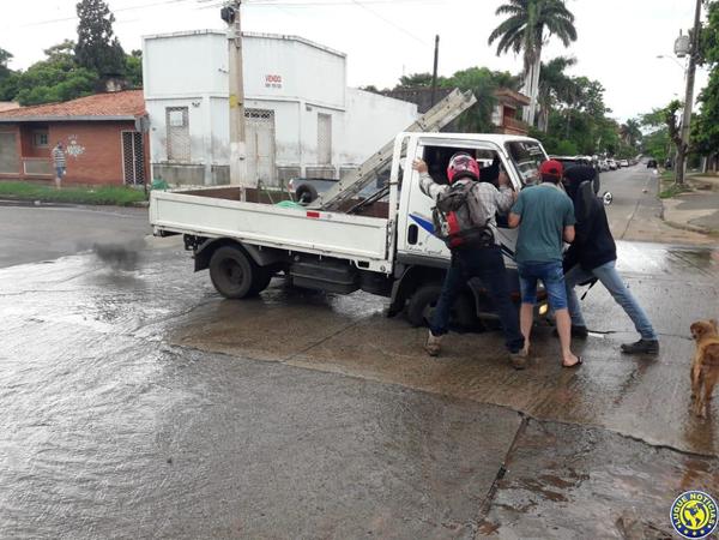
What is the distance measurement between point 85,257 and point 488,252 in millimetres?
8360

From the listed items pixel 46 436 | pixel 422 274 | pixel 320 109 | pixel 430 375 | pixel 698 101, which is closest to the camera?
pixel 46 436

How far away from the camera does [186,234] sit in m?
8.09

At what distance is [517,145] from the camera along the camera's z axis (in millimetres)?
6441

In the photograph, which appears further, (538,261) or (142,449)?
(538,261)

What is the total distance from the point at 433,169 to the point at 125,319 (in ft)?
12.6

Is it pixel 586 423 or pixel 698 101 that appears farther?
pixel 698 101

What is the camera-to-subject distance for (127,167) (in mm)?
25969

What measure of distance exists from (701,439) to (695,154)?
1185 inches

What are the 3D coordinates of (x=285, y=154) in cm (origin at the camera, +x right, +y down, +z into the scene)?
(-275, -431, 2366)

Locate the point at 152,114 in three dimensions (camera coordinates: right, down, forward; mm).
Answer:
(-7911, -5939, 24297)

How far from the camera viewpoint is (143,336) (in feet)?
21.6

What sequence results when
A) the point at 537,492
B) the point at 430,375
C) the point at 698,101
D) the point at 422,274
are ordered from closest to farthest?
the point at 537,492 < the point at 430,375 < the point at 422,274 < the point at 698,101

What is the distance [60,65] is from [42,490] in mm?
58957

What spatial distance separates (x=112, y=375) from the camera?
18.0ft

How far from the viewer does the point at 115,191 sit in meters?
23.2

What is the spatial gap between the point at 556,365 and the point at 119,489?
3.77 metres

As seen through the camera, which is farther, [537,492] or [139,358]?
[139,358]

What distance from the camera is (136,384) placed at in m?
5.27

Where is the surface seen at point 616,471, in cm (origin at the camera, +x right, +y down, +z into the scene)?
(156, 122, 385)

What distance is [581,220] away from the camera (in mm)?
5879

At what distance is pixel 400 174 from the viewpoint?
655cm

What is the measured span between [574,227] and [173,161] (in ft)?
68.1
